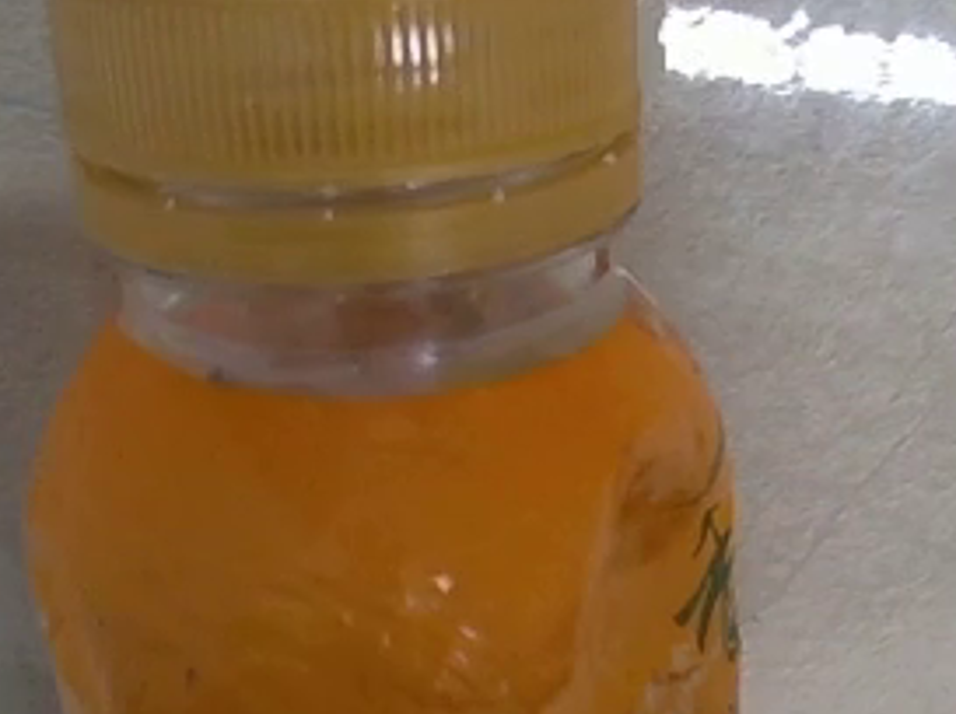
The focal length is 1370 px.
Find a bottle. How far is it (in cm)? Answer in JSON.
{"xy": [383, 537], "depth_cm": 8.4}
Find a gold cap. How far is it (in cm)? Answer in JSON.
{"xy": [351, 89], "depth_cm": 7.6}
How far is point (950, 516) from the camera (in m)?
0.160
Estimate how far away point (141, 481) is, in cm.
8.7
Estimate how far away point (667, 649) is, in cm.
9.7
